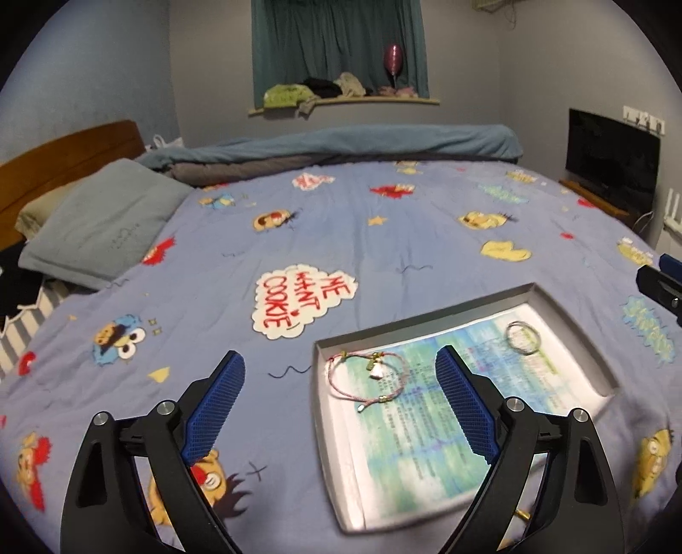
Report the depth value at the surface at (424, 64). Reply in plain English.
Along the camera's viewing axis, the surface at (424, 64) is 157.5 centimetres out.

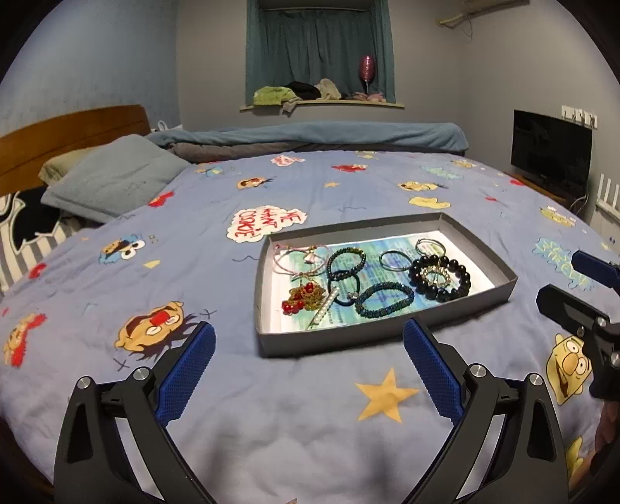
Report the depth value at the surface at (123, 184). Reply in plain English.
Along the camera's viewing axis, the surface at (123, 184) is 59.3 centimetres out.

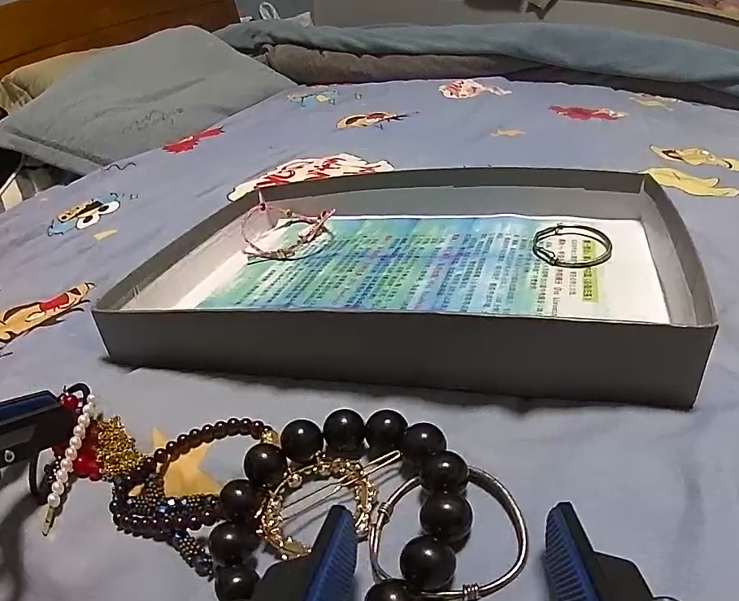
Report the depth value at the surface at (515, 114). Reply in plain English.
Along the camera's viewing axis, the surface at (515, 114) is 70.7 centimetres out.

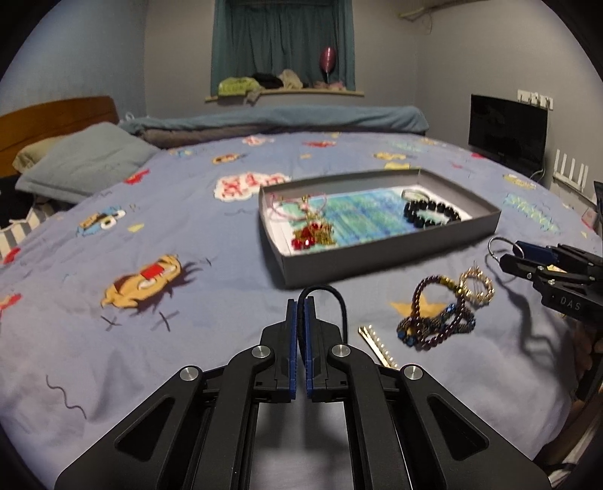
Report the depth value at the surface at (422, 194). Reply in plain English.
Along the camera's viewing axis, the surface at (422, 194) is 34.7 centimetres out.

